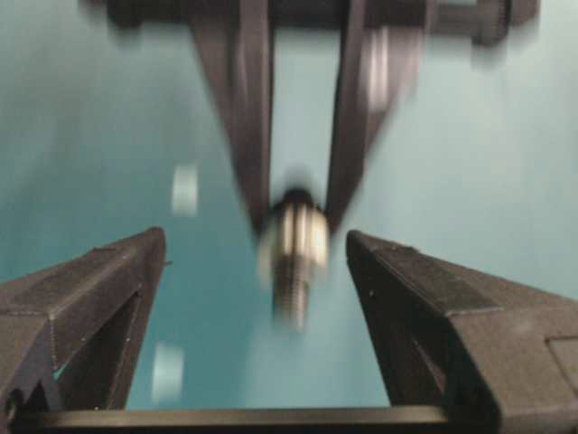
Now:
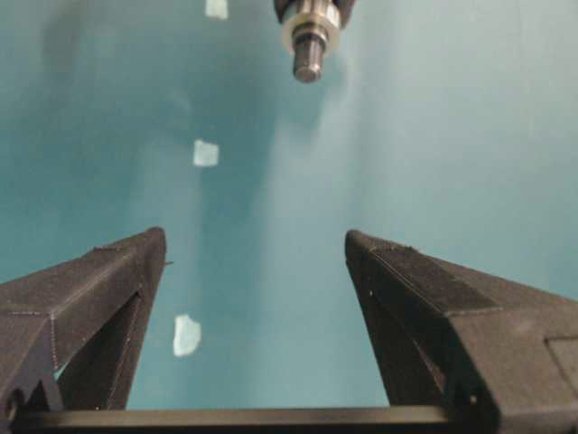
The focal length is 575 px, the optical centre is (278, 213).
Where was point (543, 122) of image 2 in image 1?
hidden
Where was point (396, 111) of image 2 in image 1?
hidden
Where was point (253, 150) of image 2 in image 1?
[225, 366]
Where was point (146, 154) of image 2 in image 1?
hidden
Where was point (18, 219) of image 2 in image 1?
out of view
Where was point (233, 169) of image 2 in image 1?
[200, 394]
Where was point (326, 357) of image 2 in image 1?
out of view
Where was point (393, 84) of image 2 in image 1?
hidden
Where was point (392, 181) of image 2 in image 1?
hidden
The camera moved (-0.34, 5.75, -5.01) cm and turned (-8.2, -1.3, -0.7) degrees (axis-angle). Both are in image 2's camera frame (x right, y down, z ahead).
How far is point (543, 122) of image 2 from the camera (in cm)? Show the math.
Same point in image 1: hidden, so can't triangulate
Depth: about 31.1 cm
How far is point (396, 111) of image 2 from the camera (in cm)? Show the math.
Same point in image 1: hidden, so can't triangulate
Depth: about 29.7 cm
